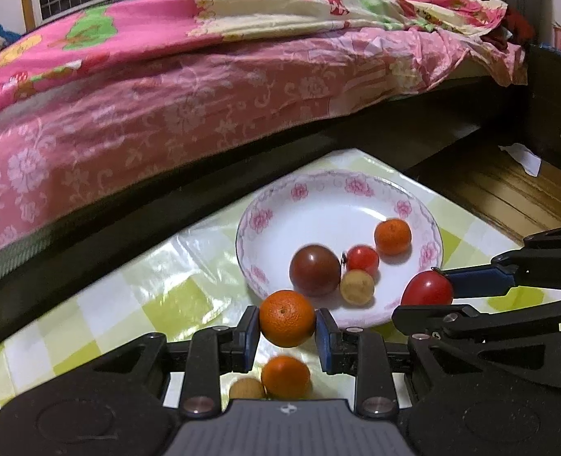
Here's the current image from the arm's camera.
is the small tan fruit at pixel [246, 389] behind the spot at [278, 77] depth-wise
nope
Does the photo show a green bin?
nope
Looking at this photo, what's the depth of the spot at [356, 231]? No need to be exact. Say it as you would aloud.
two hundred ninety-seven millimetres
